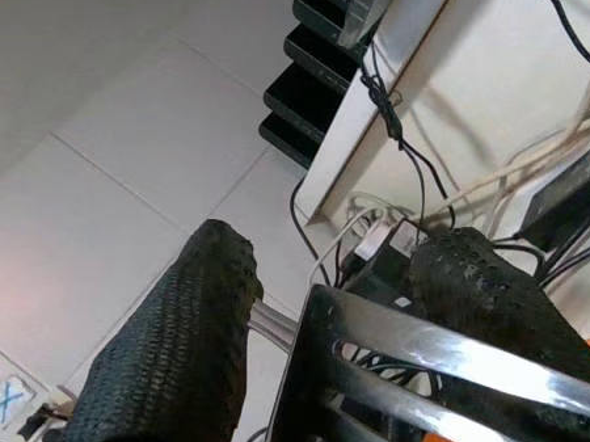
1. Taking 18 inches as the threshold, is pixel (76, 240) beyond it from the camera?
yep
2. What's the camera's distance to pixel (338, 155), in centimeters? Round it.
Estimated at 68 centimeters.
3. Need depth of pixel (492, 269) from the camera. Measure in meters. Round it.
The camera is 0.08 meters from pixel (492, 269).
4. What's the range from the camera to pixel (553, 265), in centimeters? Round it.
43 centimeters or so.
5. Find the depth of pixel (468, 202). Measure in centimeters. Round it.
Looks like 60 centimeters.
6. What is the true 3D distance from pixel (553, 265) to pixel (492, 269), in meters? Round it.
approx 0.40 meters
